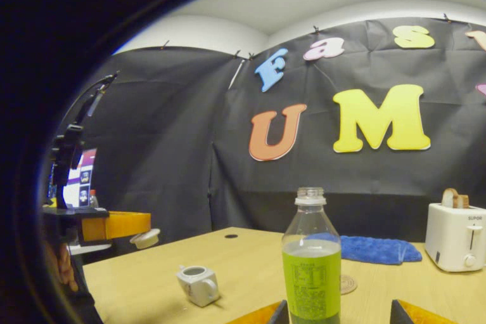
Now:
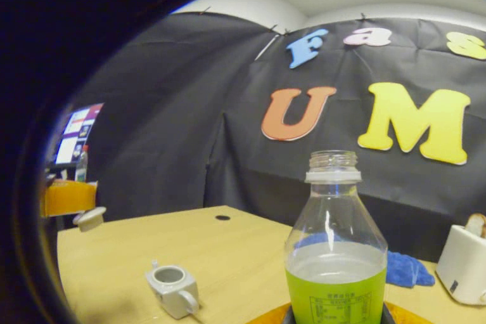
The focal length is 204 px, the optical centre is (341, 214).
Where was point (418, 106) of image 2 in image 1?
[378, 105]
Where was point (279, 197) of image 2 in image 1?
[277, 209]
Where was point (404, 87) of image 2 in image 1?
[363, 91]
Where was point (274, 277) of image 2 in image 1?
[279, 270]
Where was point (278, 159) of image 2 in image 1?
[269, 177]
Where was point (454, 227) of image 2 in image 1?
[430, 206]
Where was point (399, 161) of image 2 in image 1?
[371, 158]
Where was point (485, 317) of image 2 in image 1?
[476, 284]
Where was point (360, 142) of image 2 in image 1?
[335, 149]
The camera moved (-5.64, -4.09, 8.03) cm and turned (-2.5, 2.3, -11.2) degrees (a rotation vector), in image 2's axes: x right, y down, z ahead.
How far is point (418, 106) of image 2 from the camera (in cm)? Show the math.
In image 1: (378, 105)
Lens distortion: too large to triangulate
Depth ≈ 53.5 cm
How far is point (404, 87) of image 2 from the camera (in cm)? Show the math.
In image 1: (363, 91)
Lens distortion: too large to triangulate
Depth ≈ 54.6 cm
